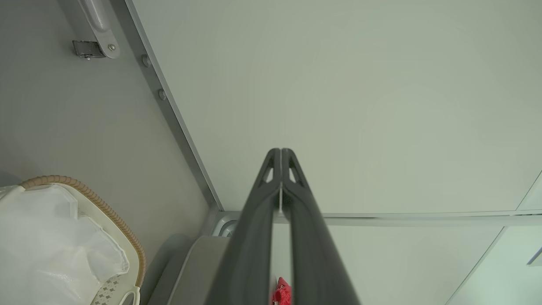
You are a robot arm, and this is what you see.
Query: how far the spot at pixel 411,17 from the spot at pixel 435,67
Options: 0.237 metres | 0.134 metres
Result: 0.134 metres
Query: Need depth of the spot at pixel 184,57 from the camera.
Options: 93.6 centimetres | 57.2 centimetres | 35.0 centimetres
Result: 57.2 centimetres
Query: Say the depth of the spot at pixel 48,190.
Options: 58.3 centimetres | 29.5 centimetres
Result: 29.5 centimetres
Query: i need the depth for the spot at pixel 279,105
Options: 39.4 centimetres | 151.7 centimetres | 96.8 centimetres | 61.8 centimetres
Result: 61.8 centimetres
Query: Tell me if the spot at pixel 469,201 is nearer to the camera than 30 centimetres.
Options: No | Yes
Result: No
